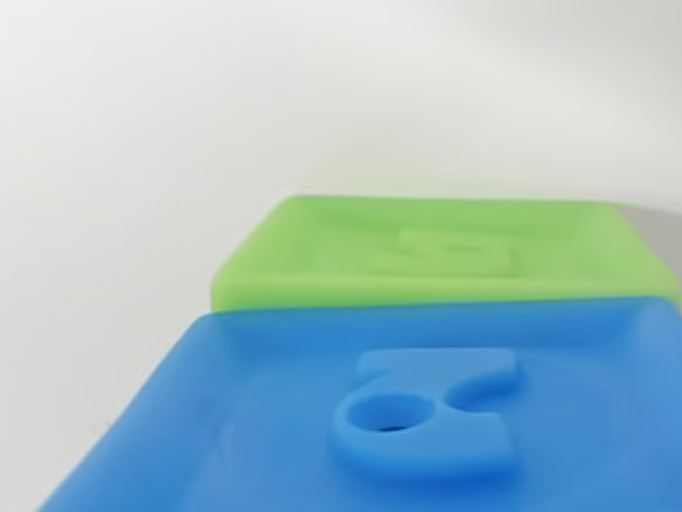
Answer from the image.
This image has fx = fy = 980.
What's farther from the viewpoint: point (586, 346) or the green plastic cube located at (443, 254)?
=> green plastic cube located at (443, 254)
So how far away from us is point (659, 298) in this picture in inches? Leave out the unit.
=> 4.2
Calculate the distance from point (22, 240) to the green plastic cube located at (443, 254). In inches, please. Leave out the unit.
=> 3.0
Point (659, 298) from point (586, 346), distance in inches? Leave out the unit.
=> 0.6
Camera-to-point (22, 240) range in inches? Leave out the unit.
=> 6.6
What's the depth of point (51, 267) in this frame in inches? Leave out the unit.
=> 6.6
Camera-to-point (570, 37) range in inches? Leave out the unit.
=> 5.9
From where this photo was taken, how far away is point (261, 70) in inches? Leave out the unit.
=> 6.2
